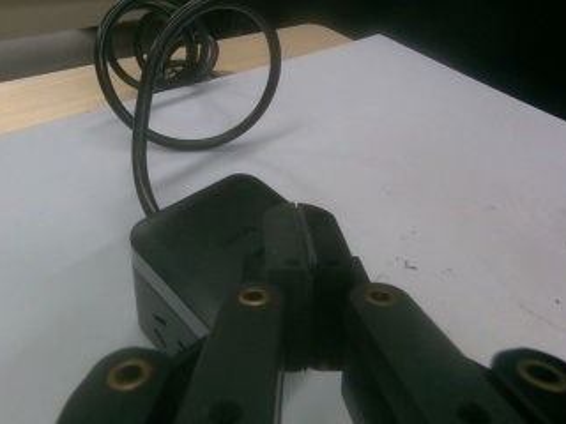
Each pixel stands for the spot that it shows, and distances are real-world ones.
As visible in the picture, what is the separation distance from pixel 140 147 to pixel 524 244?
0.805ft

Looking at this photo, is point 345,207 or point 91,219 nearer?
point 91,219

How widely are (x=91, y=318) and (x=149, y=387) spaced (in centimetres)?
12.3

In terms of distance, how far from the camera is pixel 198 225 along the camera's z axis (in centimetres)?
13.2

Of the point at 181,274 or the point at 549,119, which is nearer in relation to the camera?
the point at 181,274

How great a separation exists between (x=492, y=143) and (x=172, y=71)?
11.49 inches

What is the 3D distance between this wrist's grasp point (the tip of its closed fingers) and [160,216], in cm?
4.9

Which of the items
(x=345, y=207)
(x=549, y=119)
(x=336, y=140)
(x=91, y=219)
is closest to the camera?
(x=91, y=219)

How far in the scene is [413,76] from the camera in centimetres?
42.7

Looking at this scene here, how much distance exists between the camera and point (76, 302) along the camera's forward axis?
16.1cm

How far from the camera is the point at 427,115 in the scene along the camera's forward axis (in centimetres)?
36.6

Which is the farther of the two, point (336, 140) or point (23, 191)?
point (336, 140)

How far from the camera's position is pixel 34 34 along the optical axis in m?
1.217

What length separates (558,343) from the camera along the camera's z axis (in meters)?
0.207

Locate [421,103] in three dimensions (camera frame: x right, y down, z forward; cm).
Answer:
(13.5, -10.6, 38.3)

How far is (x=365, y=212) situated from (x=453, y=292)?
0.068 meters

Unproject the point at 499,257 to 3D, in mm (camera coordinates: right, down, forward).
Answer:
(134, 28, 246)

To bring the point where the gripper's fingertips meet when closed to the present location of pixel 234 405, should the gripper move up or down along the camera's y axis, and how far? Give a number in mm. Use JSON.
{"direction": "down", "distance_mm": 17}

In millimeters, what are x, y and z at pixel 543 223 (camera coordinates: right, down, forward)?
(184, 8, 282)

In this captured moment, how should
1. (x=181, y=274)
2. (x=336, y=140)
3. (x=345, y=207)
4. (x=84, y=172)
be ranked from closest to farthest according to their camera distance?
(x=181, y=274) → (x=84, y=172) → (x=345, y=207) → (x=336, y=140)

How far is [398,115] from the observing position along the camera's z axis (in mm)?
354

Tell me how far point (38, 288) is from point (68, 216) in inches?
1.75

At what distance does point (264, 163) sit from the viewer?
261mm

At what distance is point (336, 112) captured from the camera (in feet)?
1.094

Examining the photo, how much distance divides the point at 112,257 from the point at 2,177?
8.4cm

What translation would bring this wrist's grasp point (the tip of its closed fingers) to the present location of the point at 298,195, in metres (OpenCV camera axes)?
(0.007, -0.018, 0.131)

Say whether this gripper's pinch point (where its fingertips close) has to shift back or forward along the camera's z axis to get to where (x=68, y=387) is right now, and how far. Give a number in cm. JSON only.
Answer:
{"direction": "forward", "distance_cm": 2.4}
